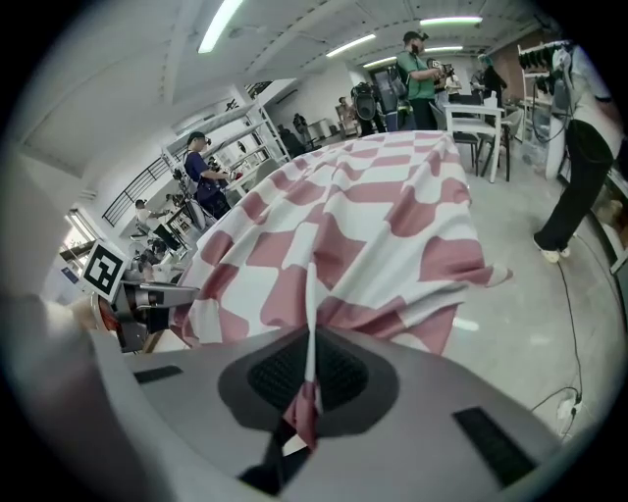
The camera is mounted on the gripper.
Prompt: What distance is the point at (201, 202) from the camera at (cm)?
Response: 150 centimeters.

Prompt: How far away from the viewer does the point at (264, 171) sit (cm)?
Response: 141 centimeters.

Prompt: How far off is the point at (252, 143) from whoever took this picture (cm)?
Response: 440 centimeters.

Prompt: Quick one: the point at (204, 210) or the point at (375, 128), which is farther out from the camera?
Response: The point at (375, 128).

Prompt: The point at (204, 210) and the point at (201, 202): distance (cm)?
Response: 11 centimeters.

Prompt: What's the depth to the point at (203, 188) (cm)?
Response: 145 centimeters.

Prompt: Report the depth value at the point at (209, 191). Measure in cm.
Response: 152 centimeters.

